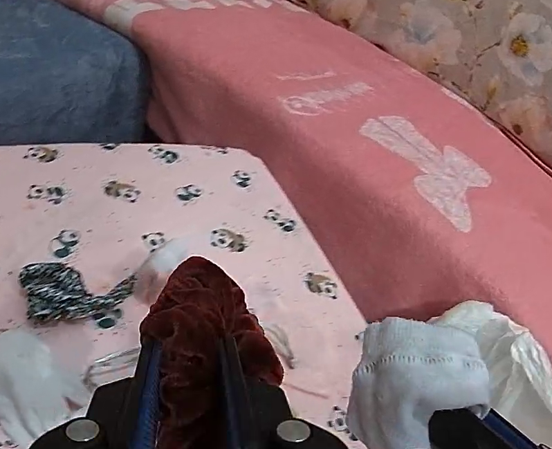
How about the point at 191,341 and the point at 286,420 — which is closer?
the point at 286,420

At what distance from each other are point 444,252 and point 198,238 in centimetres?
31.0

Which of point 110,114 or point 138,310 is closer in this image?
point 138,310

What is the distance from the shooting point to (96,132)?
2.283 feet

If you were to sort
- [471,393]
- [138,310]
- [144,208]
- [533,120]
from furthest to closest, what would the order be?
[533,120] > [144,208] > [138,310] > [471,393]

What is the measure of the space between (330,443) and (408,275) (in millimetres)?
490

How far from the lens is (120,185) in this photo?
1.310ft

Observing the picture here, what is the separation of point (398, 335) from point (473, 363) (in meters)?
0.035

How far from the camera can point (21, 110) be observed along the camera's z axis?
1.718 ft

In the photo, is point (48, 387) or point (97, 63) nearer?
point (48, 387)

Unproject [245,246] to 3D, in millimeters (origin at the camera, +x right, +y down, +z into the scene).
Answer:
(-29, 21, 409)

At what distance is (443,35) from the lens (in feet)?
3.197

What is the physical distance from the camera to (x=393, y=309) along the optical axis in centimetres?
56.0

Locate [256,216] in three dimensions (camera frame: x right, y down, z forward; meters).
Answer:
(-0.021, -0.009, 0.448)

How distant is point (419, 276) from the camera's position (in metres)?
0.531

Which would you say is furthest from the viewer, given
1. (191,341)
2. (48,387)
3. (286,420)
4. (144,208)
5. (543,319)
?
(543,319)

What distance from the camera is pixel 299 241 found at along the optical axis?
44.6 cm

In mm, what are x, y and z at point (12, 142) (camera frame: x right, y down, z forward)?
(-383, -127, 536)

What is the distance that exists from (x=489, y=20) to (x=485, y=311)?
0.781 metres

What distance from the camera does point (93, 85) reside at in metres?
0.628

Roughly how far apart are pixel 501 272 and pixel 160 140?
0.626m

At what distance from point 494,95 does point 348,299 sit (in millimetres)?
858

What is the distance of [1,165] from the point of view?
35.5 centimetres
